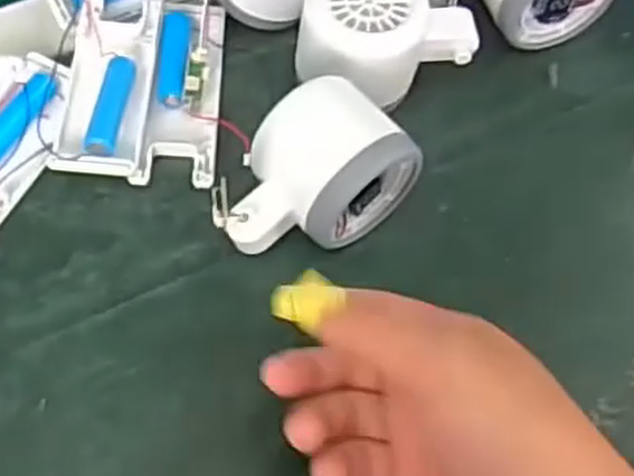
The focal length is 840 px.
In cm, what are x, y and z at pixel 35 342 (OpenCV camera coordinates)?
(-11.9, 4.4, 34.5)

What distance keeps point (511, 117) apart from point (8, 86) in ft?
0.808

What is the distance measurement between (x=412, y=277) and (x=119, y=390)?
13.8cm

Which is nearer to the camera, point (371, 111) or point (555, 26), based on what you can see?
point (371, 111)

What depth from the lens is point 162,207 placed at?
1.264ft

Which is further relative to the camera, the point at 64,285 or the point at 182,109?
the point at 182,109

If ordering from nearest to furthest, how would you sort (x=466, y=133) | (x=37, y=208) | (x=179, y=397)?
(x=179, y=397)
(x=37, y=208)
(x=466, y=133)

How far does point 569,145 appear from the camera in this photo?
42.6 centimetres

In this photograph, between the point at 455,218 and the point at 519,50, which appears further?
the point at 519,50

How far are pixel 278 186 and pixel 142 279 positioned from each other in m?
0.073

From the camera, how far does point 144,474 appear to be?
32.8cm

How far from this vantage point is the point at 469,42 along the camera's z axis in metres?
0.412

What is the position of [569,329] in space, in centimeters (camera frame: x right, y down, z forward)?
(11.0, 4.1, 37.8)

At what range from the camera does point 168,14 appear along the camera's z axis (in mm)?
415

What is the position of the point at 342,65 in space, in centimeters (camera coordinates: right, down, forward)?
(1.1, -7.8, 38.7)

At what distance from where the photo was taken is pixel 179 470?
0.330 meters

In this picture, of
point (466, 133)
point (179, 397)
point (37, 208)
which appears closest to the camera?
point (179, 397)

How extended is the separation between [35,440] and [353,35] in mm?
222

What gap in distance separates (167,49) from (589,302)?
0.231 meters

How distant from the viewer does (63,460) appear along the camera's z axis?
32.5 centimetres

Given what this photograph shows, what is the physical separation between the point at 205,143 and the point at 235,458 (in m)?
0.148

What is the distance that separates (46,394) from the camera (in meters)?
0.337

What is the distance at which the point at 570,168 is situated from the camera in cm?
41.9
